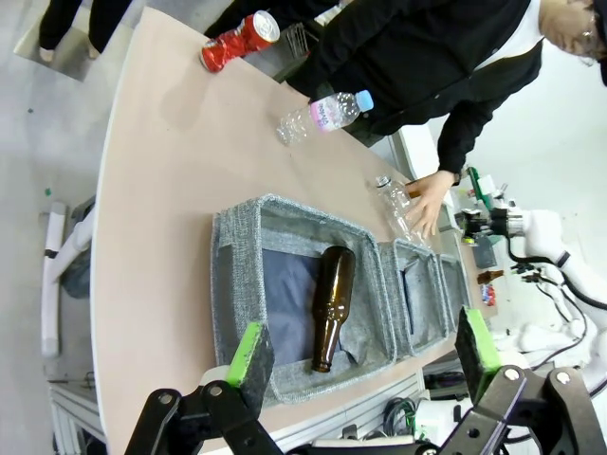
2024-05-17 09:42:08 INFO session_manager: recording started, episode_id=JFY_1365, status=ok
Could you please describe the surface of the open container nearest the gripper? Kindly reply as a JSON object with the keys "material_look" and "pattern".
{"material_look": "woven fabric", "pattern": "mottled grey"}
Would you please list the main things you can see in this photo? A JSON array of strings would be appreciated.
["red can", "clear plastic bottle with a blue cap", "clear bottle", "brown bottle", "grey fabric baskets", "table", "person in dark clothing", "white robot arm", "black gripper jaws with green parts"]
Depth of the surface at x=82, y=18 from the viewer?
The depth is 110.6 cm.
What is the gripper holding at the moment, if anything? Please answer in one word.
Nothing
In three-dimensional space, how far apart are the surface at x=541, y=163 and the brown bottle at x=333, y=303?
My estimate is 363.5 cm.
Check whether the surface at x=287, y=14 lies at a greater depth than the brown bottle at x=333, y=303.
Yes
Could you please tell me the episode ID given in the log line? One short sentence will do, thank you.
The episode ID is JFY_1365.
